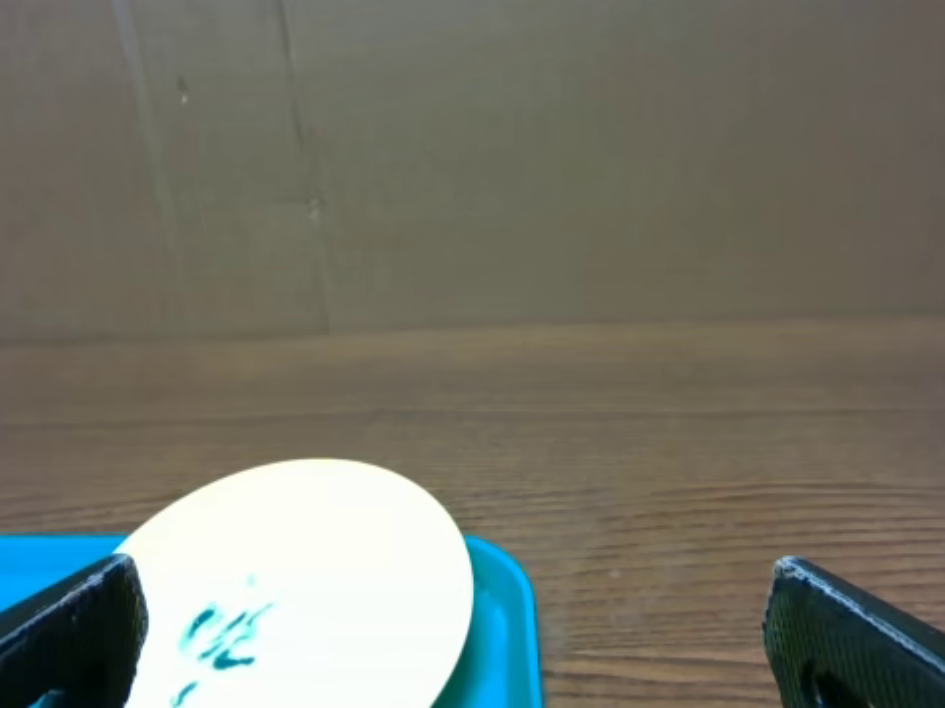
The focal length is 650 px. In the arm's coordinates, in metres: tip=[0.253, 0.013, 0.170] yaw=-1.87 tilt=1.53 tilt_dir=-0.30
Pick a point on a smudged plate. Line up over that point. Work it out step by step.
Smudged plate: pixel (318, 576)
Where the gripper would land: below the picture
Offset right in the picture ~ -0.079 m
Offset up in the picture ~ 0.172 m
Picture right, in the arm's axes = (cos(yaw), sin(yaw)) = (cos(-1.87), sin(-1.87)) = (-0.295, -0.956)
Picture up, in the arm's axes = (-sin(yaw), cos(yaw)) = (0.956, -0.295)
Move = offset right * picture right + offset up * picture up = -0.079 * (-0.295, -0.956) + 0.172 * (0.956, -0.295) = (0.188, 0.025) m
Target = tip + move = (0.253, 0.013) + (0.188, 0.025) = (0.441, 0.038) m
Length of the move = sqrt(0.188**2 + 0.025**2) = 0.190 m
Already lined up (within 0.02 m)? 0.190 >= 0.02, so no
